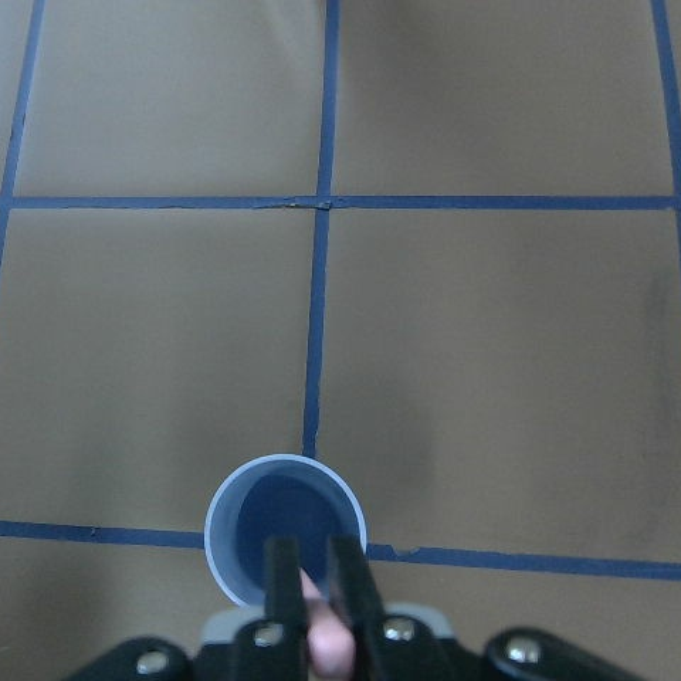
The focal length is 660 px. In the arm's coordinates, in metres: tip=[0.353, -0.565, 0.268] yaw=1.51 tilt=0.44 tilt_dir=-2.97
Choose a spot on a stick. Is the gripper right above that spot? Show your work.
Stick: pixel (329, 650)
Where the gripper would land: (335, 565)
Gap right in the image: about 0.004 m
Gap up in the image: about -0.013 m
Image right, in the arm's axes = (cos(yaw), sin(yaw)) = (cos(1.51), sin(1.51)) = (0.061, 0.998)
Image up, in the arm's axes = (-sin(yaw), cos(yaw)) = (-0.998, 0.061)
Move = gap right * image right + gap up * image up = 0.004 * (0.061, 0.998) + (-0.013) * (-0.998, 0.061) = (0.013, 0.003) m
New position = tip + move = (0.353, -0.565) + (0.013, 0.003) = (0.366, -0.562) m
Length of the move = sqrt(0.013^2 + 0.003^2) = 0.013 m
Lined up (within 0.02 m)? 0.013 < 0.02, so yes
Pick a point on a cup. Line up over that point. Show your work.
Cup: pixel (251, 528)
Where the gripper would land: (335, 565)
Gap right in the image: about -0.048 m
Gap up in the image: about 0.022 m
Image right, in the arm's axes = (cos(yaw), sin(yaw)) = (cos(1.51), sin(1.51)) = (0.061, 0.998)
Image up, in the arm's axes = (-sin(yaw), cos(yaw)) = (-0.998, 0.061)
Move = gap right * image right + gap up * image up = -0.048 * (0.061, 0.998) + 0.022 * (-0.998, 0.061) = (-0.025, -0.047) m
New position = tip + move = (0.353, -0.565) + (-0.025, -0.047) = (0.328, -0.612) m
Length of the move = sqrt((-0.025)^2 + (-0.047)^2) = 0.053 m
Already lined up (within 0.02 m)? 0.053 >= 0.02, so no
